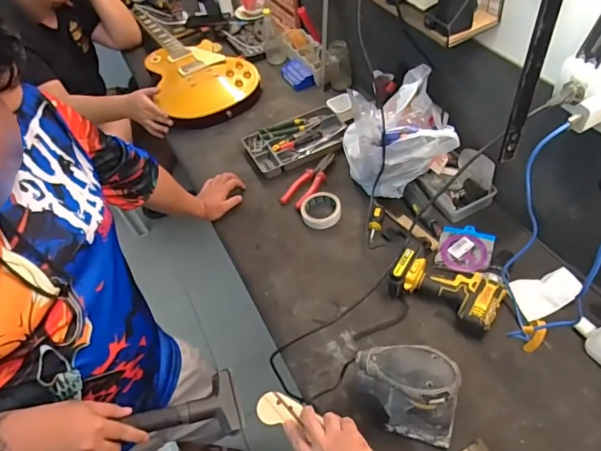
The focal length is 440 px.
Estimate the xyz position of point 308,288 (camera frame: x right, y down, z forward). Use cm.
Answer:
(1.9, 13.3, 94.2)

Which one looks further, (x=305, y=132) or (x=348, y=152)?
(x=305, y=132)

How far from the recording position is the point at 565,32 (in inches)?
25.30

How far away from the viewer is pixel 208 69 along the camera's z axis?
1.468 m

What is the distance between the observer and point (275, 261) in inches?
39.42

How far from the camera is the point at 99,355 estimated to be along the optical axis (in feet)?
2.240

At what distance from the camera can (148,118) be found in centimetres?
137.8

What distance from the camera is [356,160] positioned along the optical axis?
1.056 m

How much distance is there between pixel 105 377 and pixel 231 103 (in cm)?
90.1

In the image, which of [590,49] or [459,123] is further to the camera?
[459,123]

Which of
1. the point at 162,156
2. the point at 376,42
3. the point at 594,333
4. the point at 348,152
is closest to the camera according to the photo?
the point at 594,333

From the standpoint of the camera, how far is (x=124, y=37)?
1.738m

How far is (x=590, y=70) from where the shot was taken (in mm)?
620

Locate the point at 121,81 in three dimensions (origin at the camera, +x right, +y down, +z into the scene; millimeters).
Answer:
(-765, -621, 1983)

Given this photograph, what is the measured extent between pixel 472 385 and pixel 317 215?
488mm

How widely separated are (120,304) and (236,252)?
0.336 meters

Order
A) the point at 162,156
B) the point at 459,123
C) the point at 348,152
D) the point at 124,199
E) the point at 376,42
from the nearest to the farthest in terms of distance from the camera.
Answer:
the point at 124,199, the point at 459,123, the point at 348,152, the point at 376,42, the point at 162,156

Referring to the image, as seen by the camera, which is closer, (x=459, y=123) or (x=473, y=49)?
(x=473, y=49)

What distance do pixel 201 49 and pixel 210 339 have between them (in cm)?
105.2

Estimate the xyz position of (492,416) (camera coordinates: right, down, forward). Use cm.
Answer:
(31.8, 31.6, 71.1)

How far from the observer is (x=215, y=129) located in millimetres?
1378

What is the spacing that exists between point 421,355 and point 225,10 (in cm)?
164.7

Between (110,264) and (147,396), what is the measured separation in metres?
0.288
